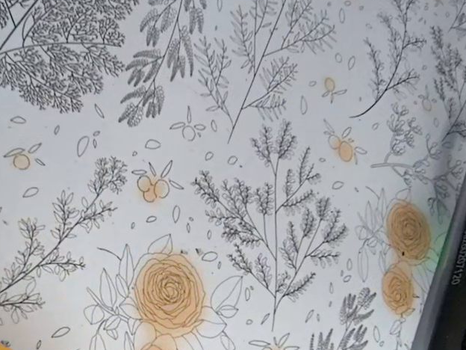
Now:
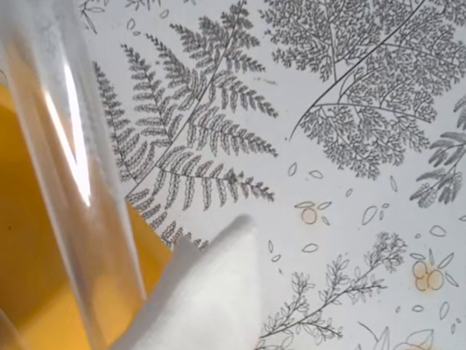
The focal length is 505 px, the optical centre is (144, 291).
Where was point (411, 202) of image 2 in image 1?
[121, 124]
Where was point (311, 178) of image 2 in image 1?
[13, 125]
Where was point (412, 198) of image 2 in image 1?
[121, 120]
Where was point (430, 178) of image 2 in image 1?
[133, 97]
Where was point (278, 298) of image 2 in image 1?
[9, 249]
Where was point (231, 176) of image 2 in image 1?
out of view
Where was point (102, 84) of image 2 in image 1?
out of view
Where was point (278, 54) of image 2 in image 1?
out of view
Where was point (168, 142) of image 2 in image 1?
out of view
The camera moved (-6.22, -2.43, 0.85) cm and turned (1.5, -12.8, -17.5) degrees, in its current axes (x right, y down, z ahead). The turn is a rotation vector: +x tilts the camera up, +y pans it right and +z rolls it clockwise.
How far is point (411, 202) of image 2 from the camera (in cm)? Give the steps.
In image 1: (121, 124)
Lens distortion: small, but non-square pixels can throw off triangulation
Estimated depth ≈ 24.7 cm
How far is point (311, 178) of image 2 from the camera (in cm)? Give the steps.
In image 1: (13, 125)
Lens distortion: small, but non-square pixels can throw off triangulation
Estimated depth ≈ 23.6 cm
